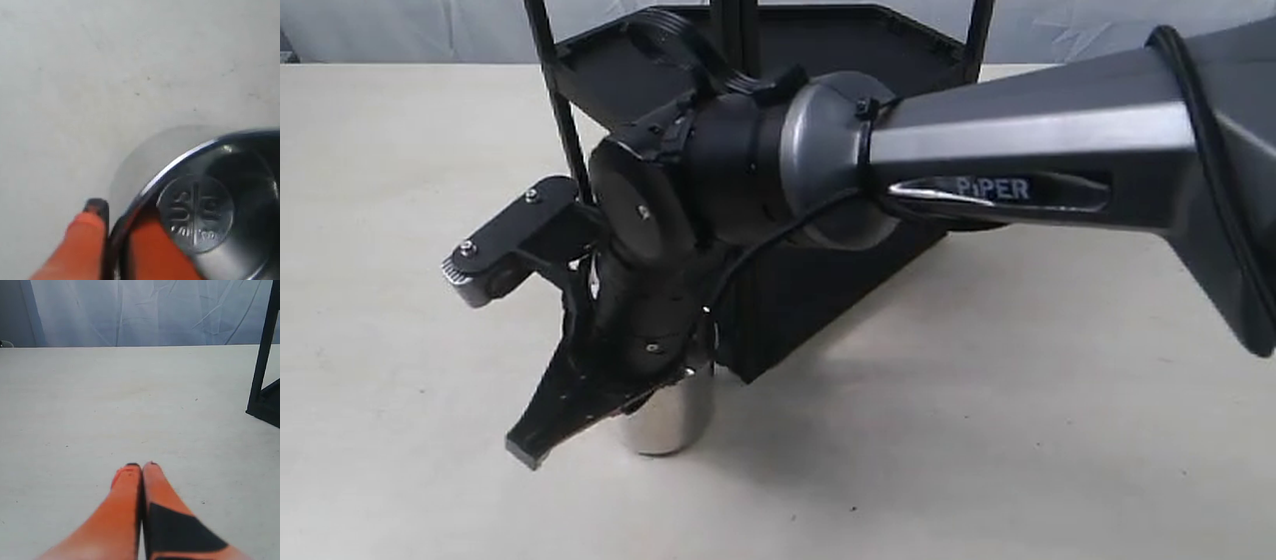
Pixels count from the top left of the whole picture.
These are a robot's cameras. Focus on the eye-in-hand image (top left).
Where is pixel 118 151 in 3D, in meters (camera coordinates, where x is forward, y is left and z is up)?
(0.187, 0.010, -0.005)

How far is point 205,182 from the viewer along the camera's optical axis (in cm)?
14.8

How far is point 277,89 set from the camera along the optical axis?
189 mm

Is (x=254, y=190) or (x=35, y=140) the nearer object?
(x=254, y=190)

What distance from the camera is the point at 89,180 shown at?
187mm

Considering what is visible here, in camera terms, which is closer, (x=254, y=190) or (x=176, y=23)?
(x=254, y=190)

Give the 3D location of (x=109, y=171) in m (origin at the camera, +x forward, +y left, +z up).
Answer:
(0.187, 0.014, -0.015)

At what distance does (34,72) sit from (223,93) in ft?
0.29

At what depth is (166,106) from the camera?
188mm

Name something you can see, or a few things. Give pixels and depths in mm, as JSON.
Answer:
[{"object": "steel mug", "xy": [244, 220], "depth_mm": 152}]

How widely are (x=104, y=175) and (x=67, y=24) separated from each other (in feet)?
0.23

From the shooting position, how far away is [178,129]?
189mm

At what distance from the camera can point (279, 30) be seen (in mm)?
188

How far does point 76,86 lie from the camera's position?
185mm

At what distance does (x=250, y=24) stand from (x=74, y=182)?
0.11 metres

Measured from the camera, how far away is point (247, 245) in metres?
0.15

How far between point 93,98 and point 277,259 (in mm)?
100
